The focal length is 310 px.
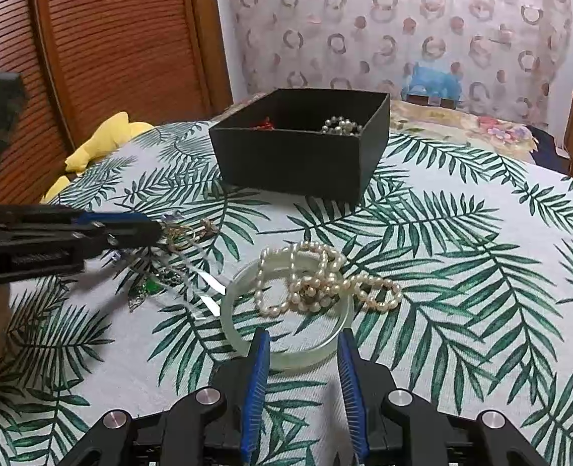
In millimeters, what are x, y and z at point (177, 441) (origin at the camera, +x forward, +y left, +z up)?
(57, 27, -48)

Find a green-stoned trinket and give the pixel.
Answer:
(149, 286)

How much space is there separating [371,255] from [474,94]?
2026mm

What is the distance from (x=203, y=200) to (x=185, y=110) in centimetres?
119.1

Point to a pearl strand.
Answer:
(319, 282)

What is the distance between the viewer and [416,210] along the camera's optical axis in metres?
0.218

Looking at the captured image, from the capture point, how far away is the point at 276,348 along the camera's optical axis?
0.490 feet

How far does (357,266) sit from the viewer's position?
0.184m

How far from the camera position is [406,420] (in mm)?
62

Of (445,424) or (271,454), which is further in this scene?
(271,454)

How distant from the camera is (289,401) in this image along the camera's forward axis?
0.126m

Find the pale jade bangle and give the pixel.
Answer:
(299, 356)

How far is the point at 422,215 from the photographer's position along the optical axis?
0.214 metres

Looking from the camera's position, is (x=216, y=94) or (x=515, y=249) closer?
(x=515, y=249)

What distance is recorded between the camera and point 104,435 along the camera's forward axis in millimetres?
55

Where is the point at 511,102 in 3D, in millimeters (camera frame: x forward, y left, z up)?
(1462, -1399, 880)

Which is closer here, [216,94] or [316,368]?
[316,368]

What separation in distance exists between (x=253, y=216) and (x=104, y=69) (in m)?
1.031

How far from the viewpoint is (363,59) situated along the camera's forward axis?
1.798m

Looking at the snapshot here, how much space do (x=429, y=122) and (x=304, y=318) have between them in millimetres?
1216
